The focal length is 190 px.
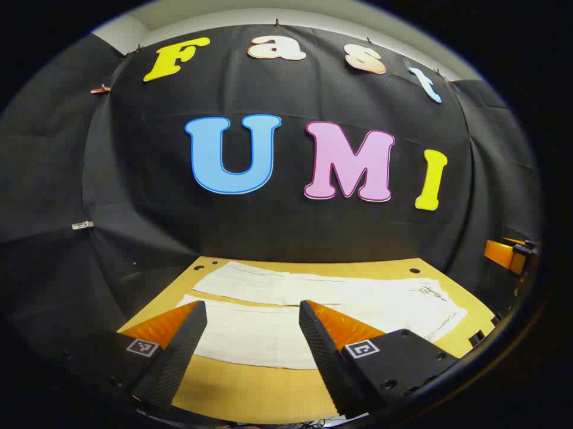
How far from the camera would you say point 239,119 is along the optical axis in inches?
22.62

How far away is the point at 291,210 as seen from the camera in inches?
27.07

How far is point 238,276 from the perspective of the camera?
65.6cm

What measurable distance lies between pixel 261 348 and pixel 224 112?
80.9cm

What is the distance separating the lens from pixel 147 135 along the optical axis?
544 millimetres

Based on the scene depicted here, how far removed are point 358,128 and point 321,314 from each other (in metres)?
0.705

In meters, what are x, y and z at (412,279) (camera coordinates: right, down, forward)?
(0.545, 0.296, 0.633)

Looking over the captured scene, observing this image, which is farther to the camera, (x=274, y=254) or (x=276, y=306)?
(x=274, y=254)

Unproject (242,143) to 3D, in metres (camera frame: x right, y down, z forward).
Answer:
(-0.145, -0.280, 0.601)

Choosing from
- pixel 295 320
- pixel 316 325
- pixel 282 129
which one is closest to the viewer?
pixel 316 325

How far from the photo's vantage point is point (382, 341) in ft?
0.232

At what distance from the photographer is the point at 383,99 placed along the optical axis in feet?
1.903

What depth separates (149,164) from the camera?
1.917 feet

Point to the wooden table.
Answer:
(244, 390)

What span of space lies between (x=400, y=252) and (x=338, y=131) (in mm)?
675

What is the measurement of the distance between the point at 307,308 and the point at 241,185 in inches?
22.46

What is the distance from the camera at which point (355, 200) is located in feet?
2.278

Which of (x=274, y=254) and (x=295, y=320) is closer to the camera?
(x=295, y=320)
